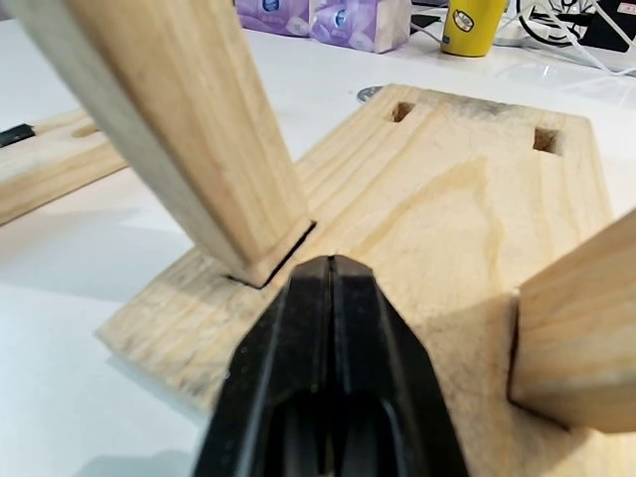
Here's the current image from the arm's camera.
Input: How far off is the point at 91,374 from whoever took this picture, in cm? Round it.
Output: 9 centimetres
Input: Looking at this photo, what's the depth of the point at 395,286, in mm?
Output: 99 millimetres
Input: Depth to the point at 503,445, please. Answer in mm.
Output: 70 millimetres
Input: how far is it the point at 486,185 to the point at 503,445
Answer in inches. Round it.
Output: 4 inches
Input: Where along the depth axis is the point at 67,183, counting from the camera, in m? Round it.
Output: 0.16 metres
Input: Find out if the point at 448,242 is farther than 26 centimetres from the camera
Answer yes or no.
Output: No
